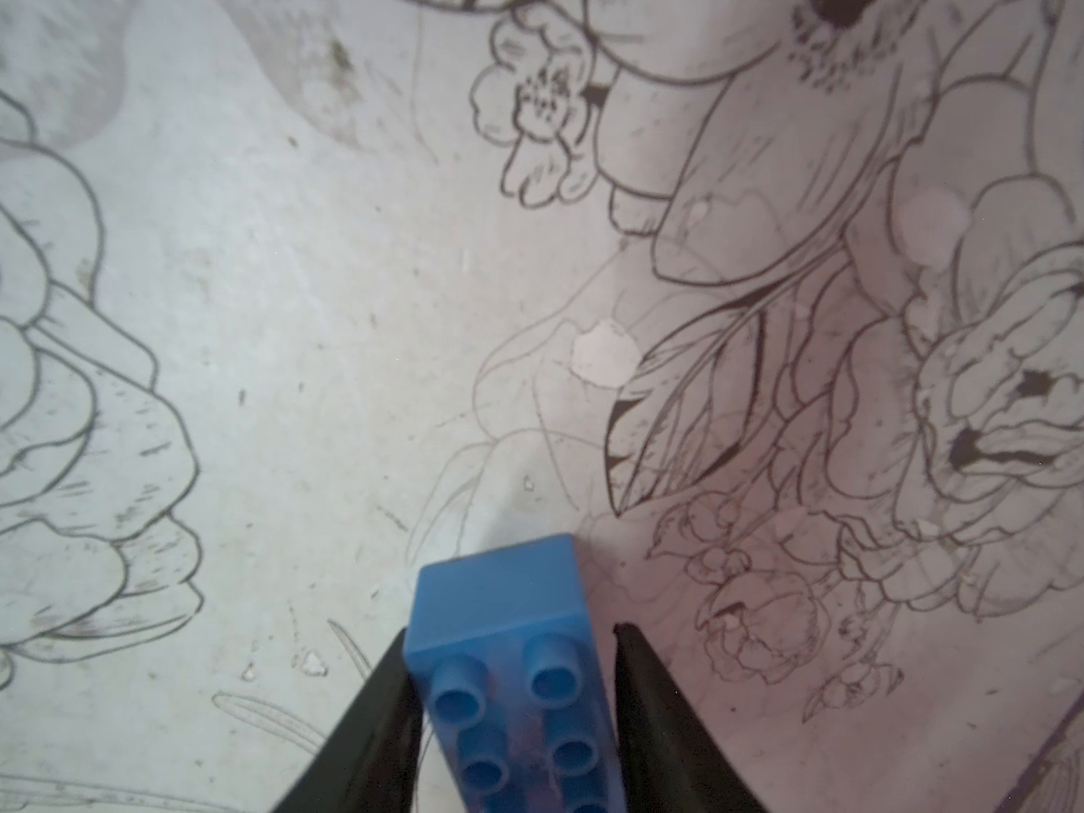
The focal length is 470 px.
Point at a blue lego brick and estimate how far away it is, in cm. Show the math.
Position in the image: (499, 641)
Edge pixels: (426, 709), (600, 671)
Span in pixels = sqrt((600 - 426)^2 + (709 - 671)^2) = 178 px
True span ≈ 3.0 cm
Distance from the camera = focal length * true span / span in pixels = 470 * 3.0 / 178 = 7.9 cm
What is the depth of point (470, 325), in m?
0.079
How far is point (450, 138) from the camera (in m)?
0.070
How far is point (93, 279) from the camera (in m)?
0.074
